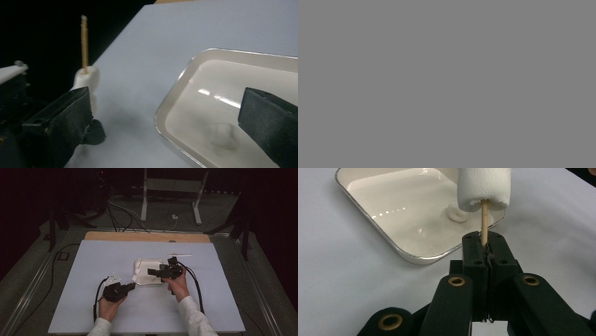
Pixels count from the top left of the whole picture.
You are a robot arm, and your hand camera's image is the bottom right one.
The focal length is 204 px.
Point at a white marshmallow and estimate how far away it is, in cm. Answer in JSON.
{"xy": [484, 173], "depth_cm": 11.2}
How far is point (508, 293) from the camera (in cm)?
8.0
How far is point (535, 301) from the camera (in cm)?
6.2
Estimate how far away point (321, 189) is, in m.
0.21
